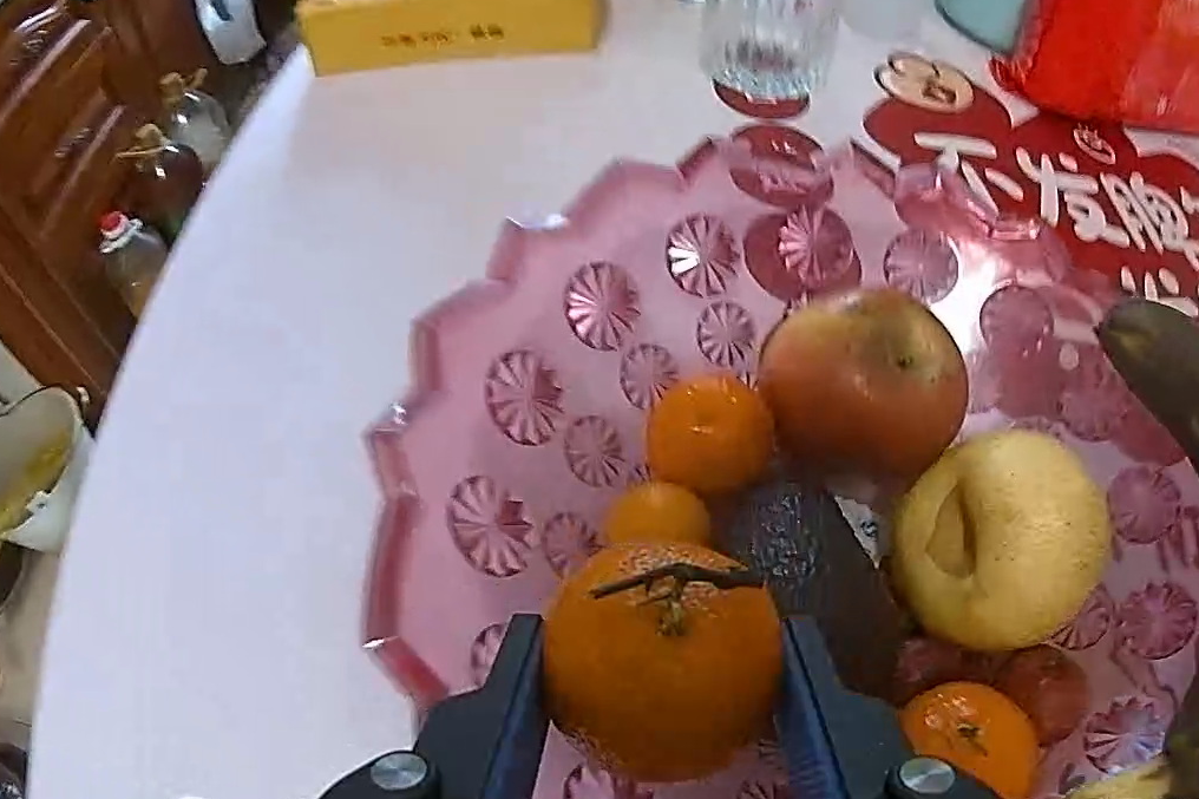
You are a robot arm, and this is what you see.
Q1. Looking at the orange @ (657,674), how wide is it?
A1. About 3.6 cm, judging by the image.

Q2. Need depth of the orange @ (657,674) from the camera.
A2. Roughly 9.9 cm from the viewpoint.

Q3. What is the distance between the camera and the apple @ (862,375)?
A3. Estimated at 20.9 cm.

